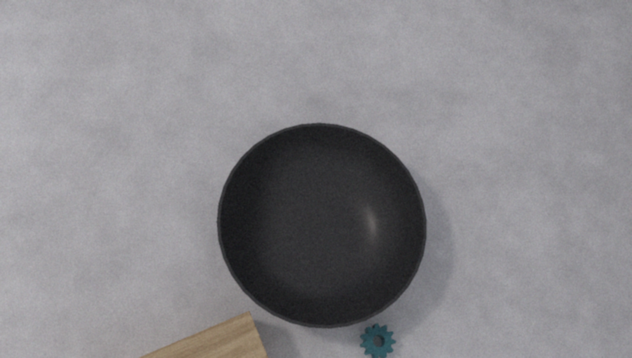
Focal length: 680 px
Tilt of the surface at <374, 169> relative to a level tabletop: 52°
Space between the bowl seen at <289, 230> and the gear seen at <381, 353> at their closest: 2 cm
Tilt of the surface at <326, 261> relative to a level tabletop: 0°
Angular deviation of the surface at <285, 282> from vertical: 58°
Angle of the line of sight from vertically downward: 19°
